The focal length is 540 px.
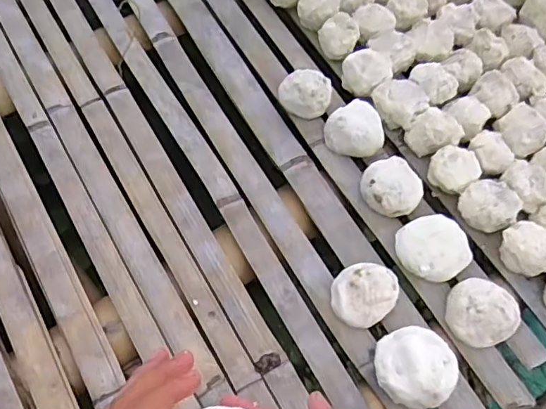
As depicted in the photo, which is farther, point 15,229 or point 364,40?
point 364,40

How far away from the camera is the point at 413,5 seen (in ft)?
2.93

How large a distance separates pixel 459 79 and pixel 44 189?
62.6 cm

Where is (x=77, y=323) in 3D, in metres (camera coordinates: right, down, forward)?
(-0.241, 0.147, 0.647)

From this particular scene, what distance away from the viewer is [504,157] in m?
0.78

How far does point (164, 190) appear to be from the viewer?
0.74 metres

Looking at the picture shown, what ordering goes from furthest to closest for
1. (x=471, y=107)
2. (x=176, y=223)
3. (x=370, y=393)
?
(x=471, y=107)
(x=176, y=223)
(x=370, y=393)

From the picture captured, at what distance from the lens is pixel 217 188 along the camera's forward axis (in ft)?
2.47

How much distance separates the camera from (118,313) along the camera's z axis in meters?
0.66

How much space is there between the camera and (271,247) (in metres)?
0.73

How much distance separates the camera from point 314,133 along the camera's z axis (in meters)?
0.81

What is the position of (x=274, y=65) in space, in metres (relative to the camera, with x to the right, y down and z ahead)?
(0.002, -0.219, 0.856)

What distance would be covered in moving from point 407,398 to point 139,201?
0.41 meters

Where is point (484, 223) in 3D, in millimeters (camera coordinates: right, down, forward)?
(274, 24, 738)

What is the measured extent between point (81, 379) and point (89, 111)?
385 mm

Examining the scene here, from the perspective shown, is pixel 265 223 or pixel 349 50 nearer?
pixel 265 223

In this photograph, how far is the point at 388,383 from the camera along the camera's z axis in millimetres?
633

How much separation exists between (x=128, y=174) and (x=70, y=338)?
0.771 ft

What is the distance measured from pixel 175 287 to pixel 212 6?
0.49 meters

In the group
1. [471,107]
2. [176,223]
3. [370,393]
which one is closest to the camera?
[370,393]

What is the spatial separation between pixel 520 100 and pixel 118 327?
0.66 meters

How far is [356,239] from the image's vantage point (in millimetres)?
736

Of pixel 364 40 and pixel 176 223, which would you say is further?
pixel 364 40
